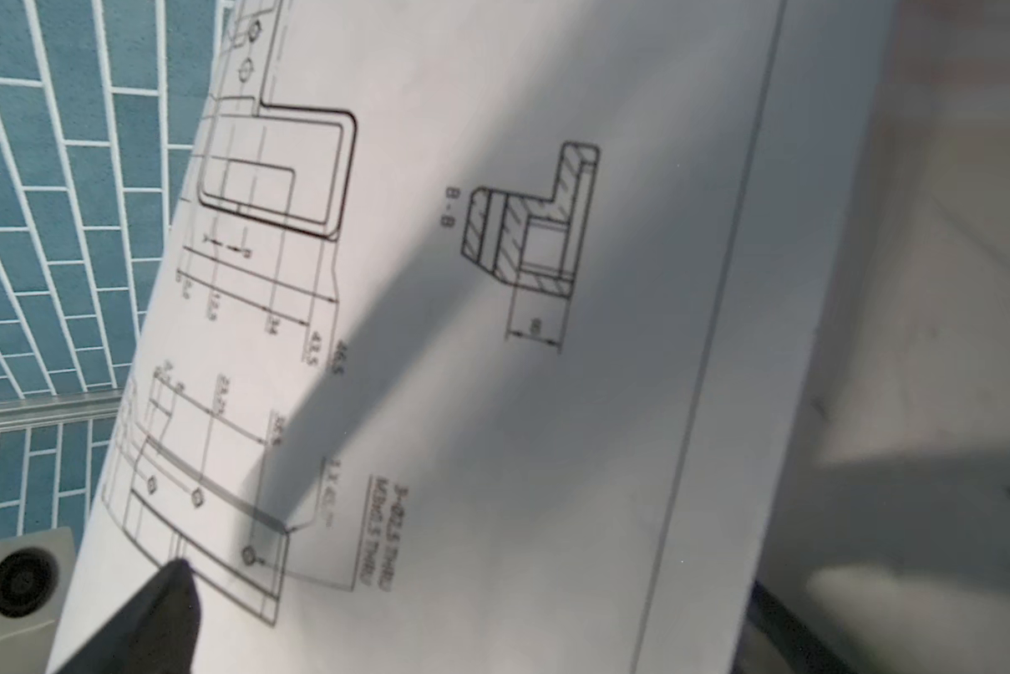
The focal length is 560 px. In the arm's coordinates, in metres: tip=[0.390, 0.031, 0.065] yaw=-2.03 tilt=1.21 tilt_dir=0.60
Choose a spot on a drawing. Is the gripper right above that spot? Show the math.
Drawing: pixel (520, 232)
Where the gripper would land: (427, 579)
Gap right in the image ~ 0.015 m
Gap up in the image ~ 0.054 m
Image right, in the arm's axes = (cos(yaw), sin(yaw)) = (cos(-2.03), sin(-2.03)) = (-0.443, -0.896)
Image up, in the arm's axes = (-sin(yaw), cos(yaw)) = (0.896, -0.443)
Move = gap right * image right + gap up * image up = 0.015 * (-0.443, -0.896) + 0.054 * (0.896, -0.443) = (0.042, -0.037) m
Target = tip + move = (0.390, 0.031) + (0.042, -0.037) = (0.432, -0.006) m
Length of the move = sqrt(0.042**2 + (-0.037)**2) = 0.056 m
Lined up (within 0.02 m)? 0.056 >= 0.02, so no
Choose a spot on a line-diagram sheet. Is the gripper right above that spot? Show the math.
Line-diagram sheet: pixel (475, 339)
Where the gripper would land: (427, 579)
Gap right in the image ~ 0.010 m
Gap up in the image ~ 0.038 m
Image right, in the arm's axes = (cos(yaw), sin(yaw)) = (cos(-2.03), sin(-2.03)) = (-0.443, -0.896)
Image up, in the arm's axes = (-sin(yaw), cos(yaw)) = (0.896, -0.443)
Move = gap right * image right + gap up * image up = 0.010 * (-0.443, -0.896) + 0.038 * (0.896, -0.443) = (0.030, -0.026) m
Target = tip + move = (0.390, 0.031) + (0.030, -0.026) = (0.420, 0.005) m
Length of the move = sqrt(0.030**2 + (-0.026)**2) = 0.040 m
Lined up (within 0.02 m)? 0.040 >= 0.02, so no
